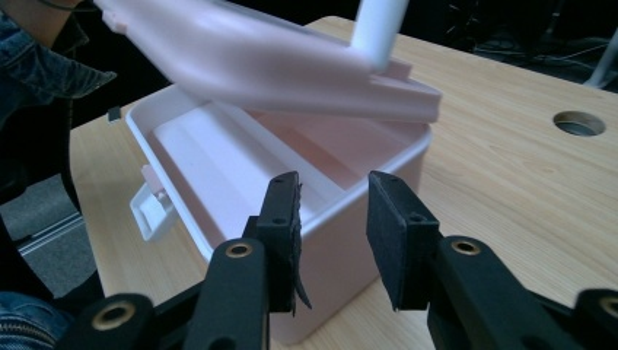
The distance from the camera to the point at (553, 15) is 1.715 meters.
The camera sees the point at (257, 325) at a depth of 0.050 meters.
The photo places the point at (117, 209) at a depth of 0.377 meters.
